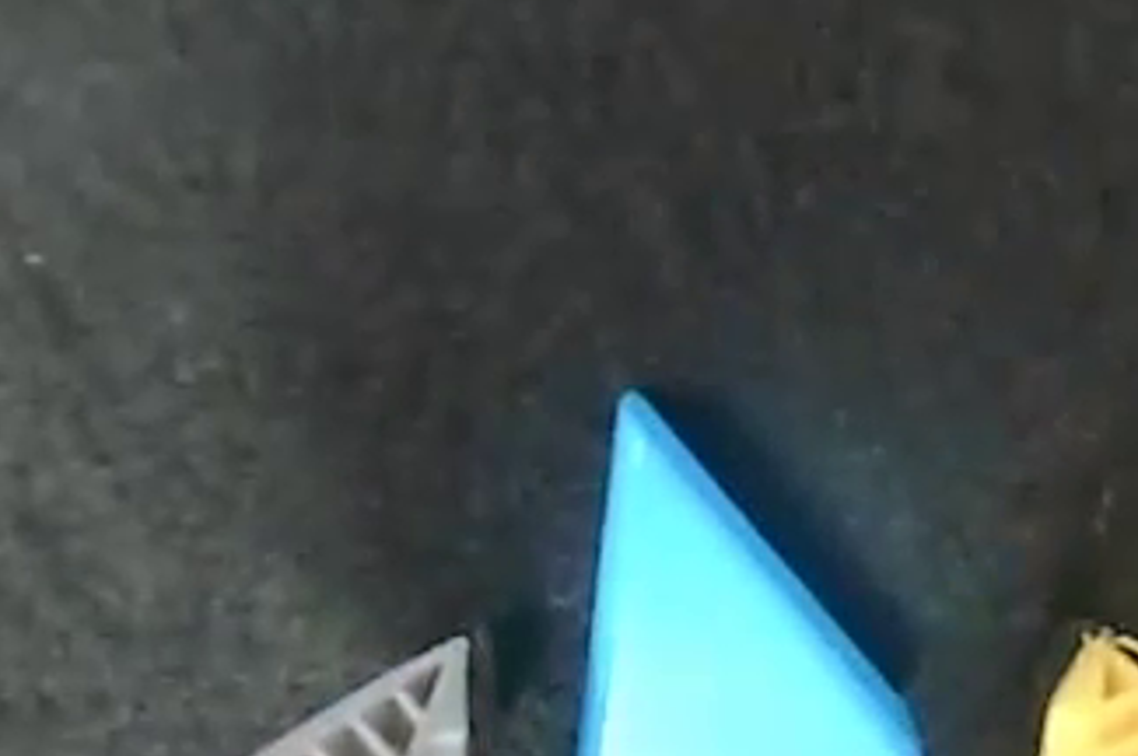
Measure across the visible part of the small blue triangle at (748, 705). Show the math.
True size ≈ 2.4 cm
Edges: (585, 687), (913, 724)
Apparent size = √((913 - 585)² + (724 - 687)²) = 330 px
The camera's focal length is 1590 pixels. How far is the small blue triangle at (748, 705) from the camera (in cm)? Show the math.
Distance = focal length × true size / apparent size = 1590 × 2.4 / 330 = 11.6 cm
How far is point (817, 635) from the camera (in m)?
0.11
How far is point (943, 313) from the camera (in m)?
0.10
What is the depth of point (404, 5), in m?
0.10
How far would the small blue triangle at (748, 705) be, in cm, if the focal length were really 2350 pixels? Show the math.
Distance = focal length × true size / apparent size = 2350 × 2.4 / 330 = 17.1 cm
